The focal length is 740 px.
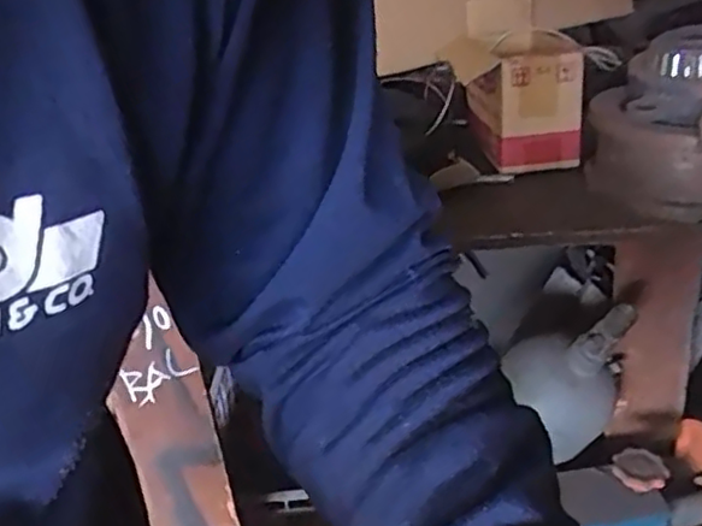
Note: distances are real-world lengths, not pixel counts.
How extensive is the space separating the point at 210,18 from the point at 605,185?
771 millimetres

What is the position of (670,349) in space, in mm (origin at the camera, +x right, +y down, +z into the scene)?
(429, 116, 975)

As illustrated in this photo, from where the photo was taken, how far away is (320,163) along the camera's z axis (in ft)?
0.830

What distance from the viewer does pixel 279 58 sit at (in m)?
0.223

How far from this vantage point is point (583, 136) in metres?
0.925

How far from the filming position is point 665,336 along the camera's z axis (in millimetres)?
965

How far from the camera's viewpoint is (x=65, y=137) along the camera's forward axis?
0.171 metres

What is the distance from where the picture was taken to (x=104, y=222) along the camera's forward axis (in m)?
0.184

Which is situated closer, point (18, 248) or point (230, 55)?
point (18, 248)

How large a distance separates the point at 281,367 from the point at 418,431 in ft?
0.225

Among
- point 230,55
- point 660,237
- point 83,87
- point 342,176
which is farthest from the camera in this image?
point 660,237

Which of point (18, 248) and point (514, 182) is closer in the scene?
point (18, 248)

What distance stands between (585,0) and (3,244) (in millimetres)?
998

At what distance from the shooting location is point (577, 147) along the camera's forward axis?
93.9cm

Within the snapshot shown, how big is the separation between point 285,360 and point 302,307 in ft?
0.119

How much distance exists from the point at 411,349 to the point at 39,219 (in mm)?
150

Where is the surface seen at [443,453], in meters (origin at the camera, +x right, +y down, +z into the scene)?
(0.032, 0.065, 0.251)

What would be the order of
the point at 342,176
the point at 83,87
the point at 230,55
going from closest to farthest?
the point at 83,87, the point at 230,55, the point at 342,176

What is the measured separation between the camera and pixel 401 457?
10.02 inches

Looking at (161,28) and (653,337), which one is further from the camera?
(653,337)

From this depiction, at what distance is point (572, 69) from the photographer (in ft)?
2.966

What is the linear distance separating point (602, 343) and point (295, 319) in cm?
68.1

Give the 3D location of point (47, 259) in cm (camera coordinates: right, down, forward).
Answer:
(-7.1, -0.1, 17.7)
